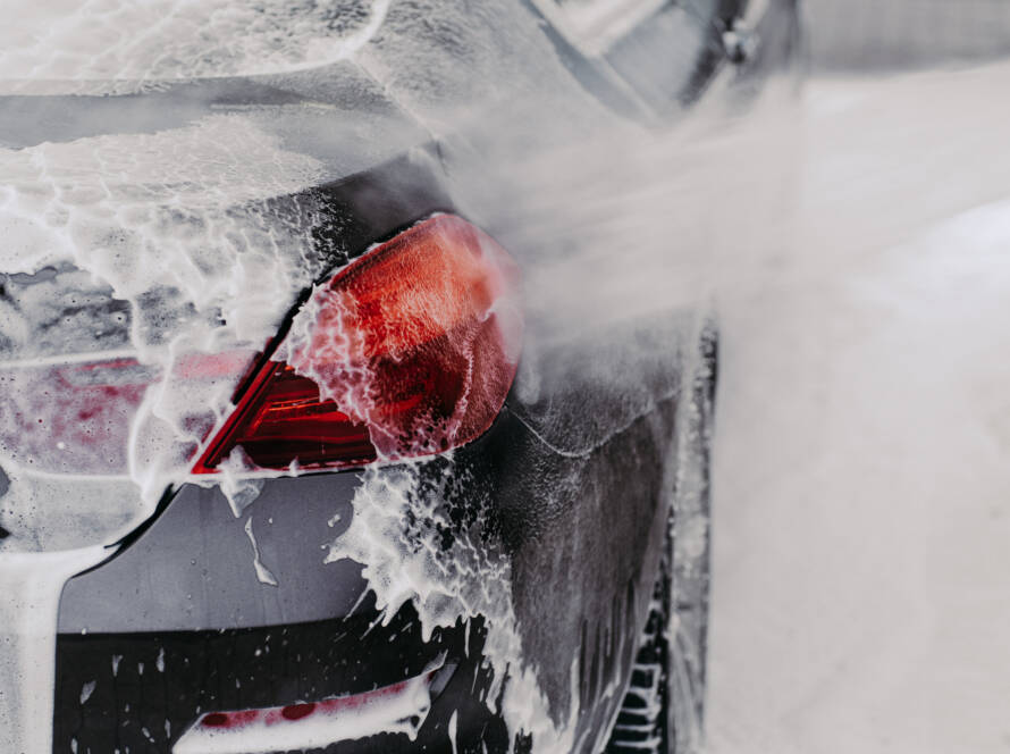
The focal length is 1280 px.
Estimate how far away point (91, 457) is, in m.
1.126
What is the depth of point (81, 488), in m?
1.127
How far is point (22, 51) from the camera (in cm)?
149.0
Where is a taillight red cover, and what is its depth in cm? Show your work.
Pixel: (387, 358)
Opposite edges: (196, 471), (516, 269)
Apparent size = √((516 − 196)² + (471 − 269)²) = 378 px
Physical size ≈ 36.0 cm
Distance = focal length × physical size ÷ apparent size = 1280 × 36.0 ÷ 378 = 121.9 cm
